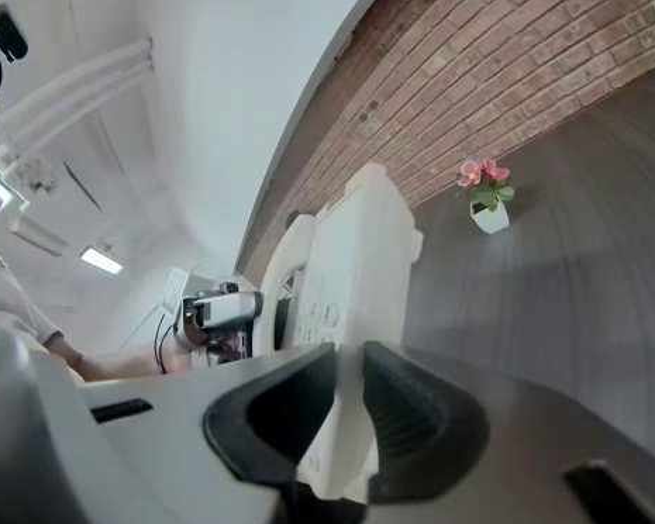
Question: In terms of distance from the camera, by what margin does point column 464, row 273 exceed point column 533, row 231, in inches? Number only.
Answer: 4.0

Question: Roughly how far is point column 472, row 199 from point column 533, row 231 in the actual scene, in inches? Number only.
Answer: 5.9

Question: Tell me how far into the scene point column 472, row 199 sits, measured from the camera. In inches, please. Number only.
Answer: 15.7

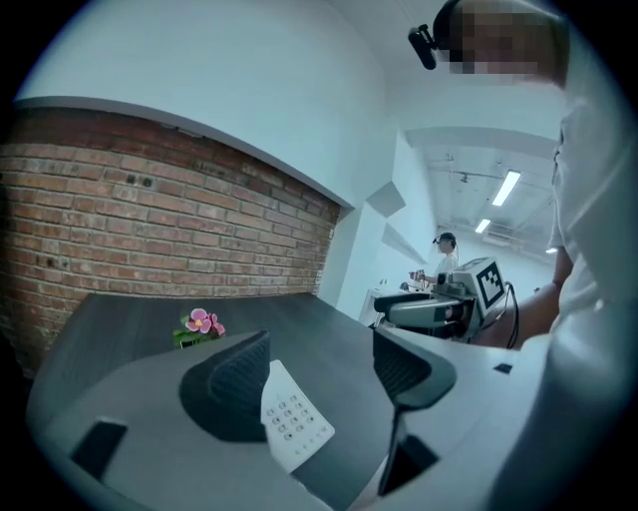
Question: In terms of distance from the camera, by what margin does point column 427, row 187 exceed point column 304, row 181, in inches? Number only.
Answer: 63.1

Question: Roughly how far is point column 244, row 257 from point column 203, row 239 in the actual scene, in inches? Number only.
Answer: 8.2

Question: Tell me how far into the scene point column 374, row 255 sits, measured from the camera. In inches, please. Number only.
Answer: 47.5

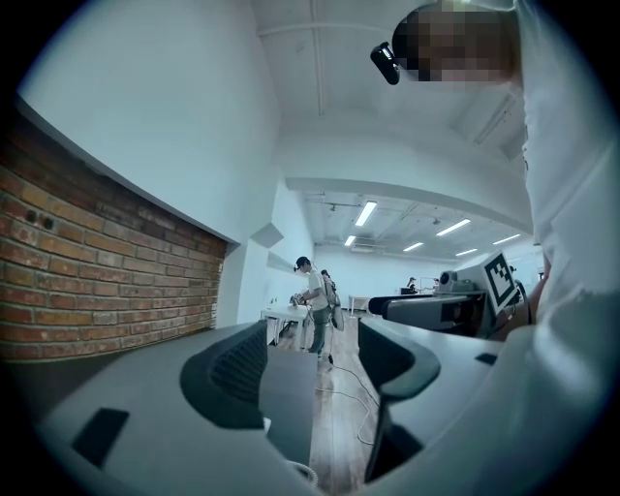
Question: In terms of distance from the camera, by what margin does point column 351, row 352 exceed point column 255, row 153, in inches? Number only.
Answer: 47.9

Question: Roughly how far is point column 255, row 153 from point column 270, row 182 in the actual scene, in inches? Number only.
Answer: 11.4

Question: Tell me how far into the scene point column 270, row 182 sits, measured from the camera. In inches, please. Number only.
Answer: 45.9

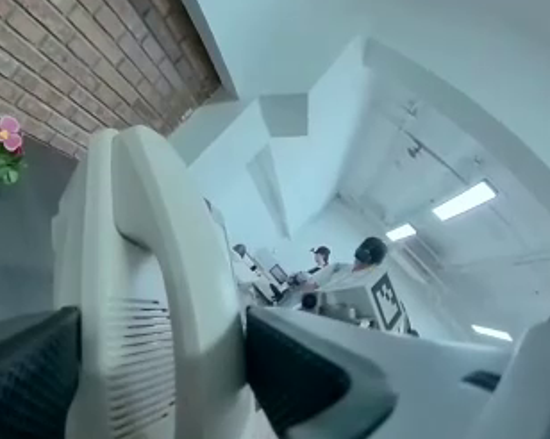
Question: In terms of distance from the camera, by what margin does point column 277, row 163 exceed point column 300, row 41, in inches? Number only.
Answer: 33.8

Question: Roughly how far is point column 343, row 190 from point column 277, row 163 in the actual scene, in inches? Number only.
Answer: 156.2

Question: Tell me how far into the scene point column 343, row 190 sits, measured from the camera. In inches, please. Number only.
Answer: 224.9

